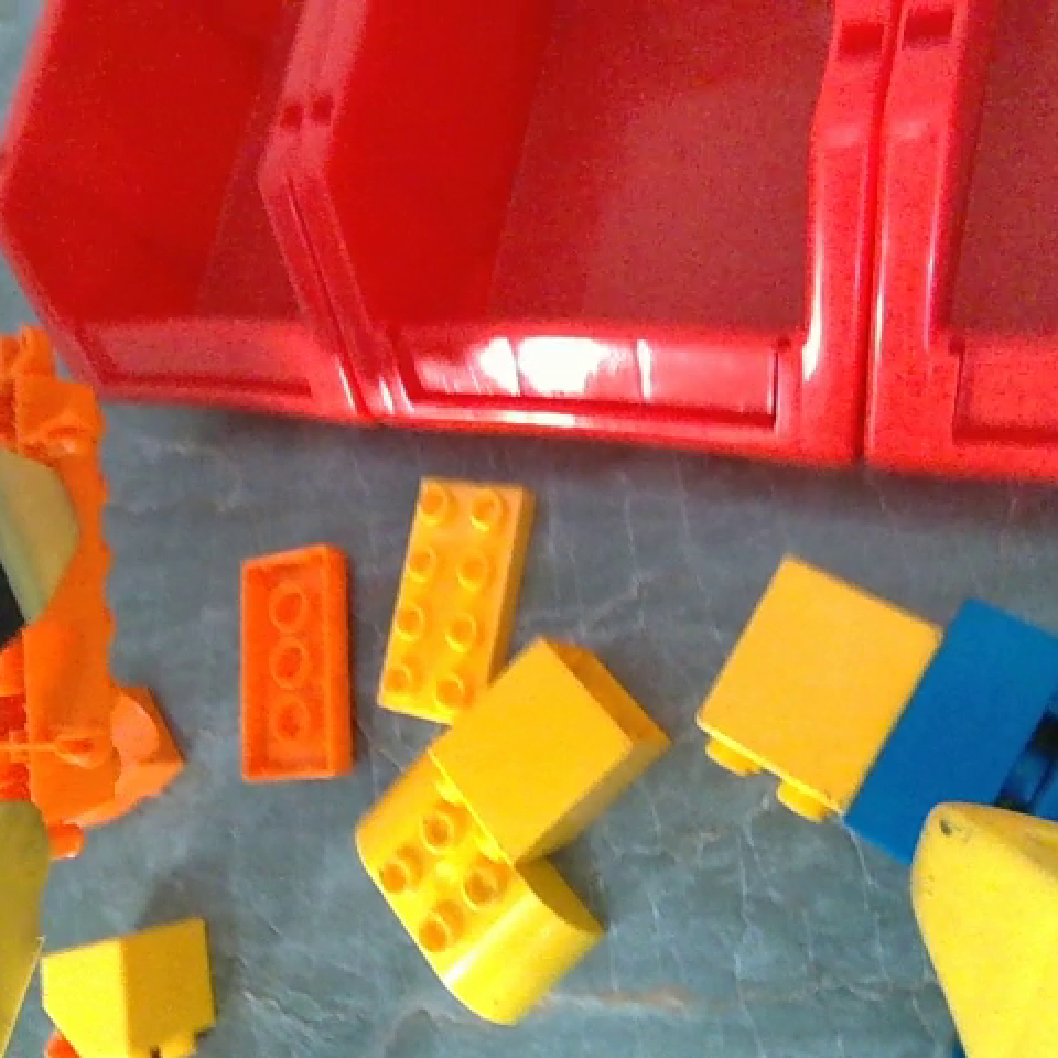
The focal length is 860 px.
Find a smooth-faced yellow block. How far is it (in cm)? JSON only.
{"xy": [812, 693], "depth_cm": 16.4}
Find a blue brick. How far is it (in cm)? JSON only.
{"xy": [997, 673], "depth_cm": 15.1}
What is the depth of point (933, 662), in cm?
15.6
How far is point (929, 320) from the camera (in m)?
0.149
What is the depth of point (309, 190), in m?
0.192
